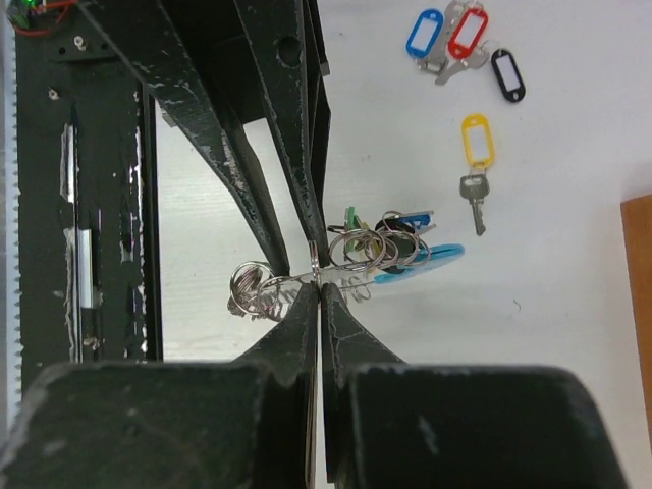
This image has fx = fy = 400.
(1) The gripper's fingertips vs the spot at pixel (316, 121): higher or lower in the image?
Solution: lower
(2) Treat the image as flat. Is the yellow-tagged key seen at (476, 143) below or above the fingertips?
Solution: above
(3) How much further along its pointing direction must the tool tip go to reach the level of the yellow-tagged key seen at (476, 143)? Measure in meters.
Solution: 0.202
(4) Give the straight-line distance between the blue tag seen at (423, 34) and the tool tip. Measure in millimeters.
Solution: 299
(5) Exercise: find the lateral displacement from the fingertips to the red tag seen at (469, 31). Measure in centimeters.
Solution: right 13.0
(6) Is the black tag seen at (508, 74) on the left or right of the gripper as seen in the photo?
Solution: right
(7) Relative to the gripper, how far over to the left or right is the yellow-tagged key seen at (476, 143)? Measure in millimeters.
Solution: right 132
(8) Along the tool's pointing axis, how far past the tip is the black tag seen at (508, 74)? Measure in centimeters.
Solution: 24.7
